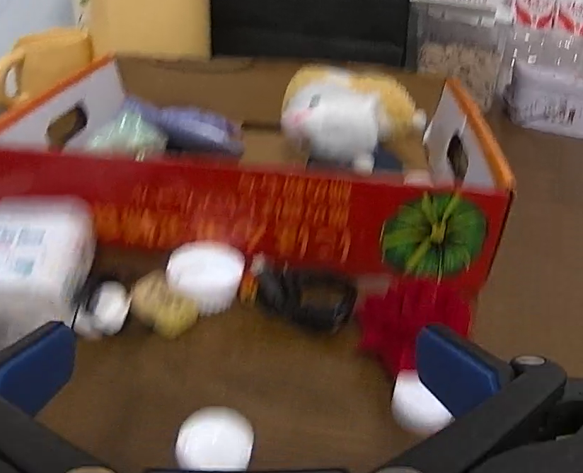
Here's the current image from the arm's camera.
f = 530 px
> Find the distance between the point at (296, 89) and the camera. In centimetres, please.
37.3 centimetres
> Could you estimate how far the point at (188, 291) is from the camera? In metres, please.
0.269 metres
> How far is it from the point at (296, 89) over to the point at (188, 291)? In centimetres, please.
18.0 centimetres
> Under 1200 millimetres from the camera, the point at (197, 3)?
yep
